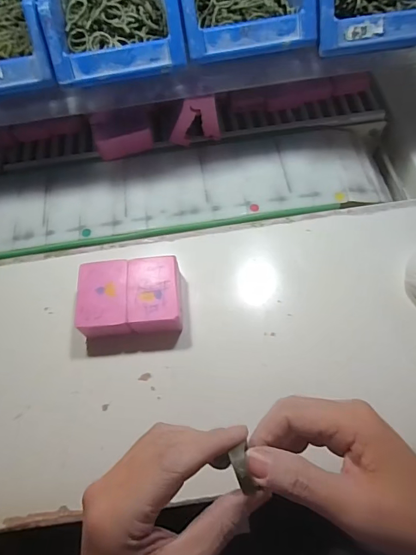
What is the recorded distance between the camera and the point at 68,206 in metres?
0.46

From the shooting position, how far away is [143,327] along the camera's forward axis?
0.38 metres

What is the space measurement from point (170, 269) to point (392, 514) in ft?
0.85

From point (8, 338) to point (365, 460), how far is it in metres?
0.34

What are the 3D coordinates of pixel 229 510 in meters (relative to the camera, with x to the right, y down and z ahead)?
(0.012, 0.123, 0.215)

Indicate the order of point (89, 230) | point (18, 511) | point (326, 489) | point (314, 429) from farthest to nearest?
point (89, 230) → point (18, 511) → point (314, 429) → point (326, 489)

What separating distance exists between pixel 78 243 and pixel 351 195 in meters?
0.31

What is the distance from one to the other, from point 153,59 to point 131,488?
35.0 centimetres

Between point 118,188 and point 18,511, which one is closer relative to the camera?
point 18,511

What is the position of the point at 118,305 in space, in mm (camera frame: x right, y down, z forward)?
(-85, 26, 376)

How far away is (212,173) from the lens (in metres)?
0.47

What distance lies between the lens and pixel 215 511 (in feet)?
0.70

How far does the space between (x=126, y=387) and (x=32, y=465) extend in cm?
10.1

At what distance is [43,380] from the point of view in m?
0.39

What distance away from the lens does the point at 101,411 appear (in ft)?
1.21

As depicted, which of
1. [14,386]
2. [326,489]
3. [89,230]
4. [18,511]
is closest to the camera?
[326,489]

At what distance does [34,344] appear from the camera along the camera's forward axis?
0.40m

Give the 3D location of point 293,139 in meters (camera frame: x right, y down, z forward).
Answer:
(0.106, -0.172, 0.488)

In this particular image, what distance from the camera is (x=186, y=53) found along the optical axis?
1.197 feet

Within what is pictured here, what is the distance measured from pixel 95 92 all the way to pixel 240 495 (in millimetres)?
377

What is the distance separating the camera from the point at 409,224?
1.365 ft

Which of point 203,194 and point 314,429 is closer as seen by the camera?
point 314,429

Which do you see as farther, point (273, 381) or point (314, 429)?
point (273, 381)
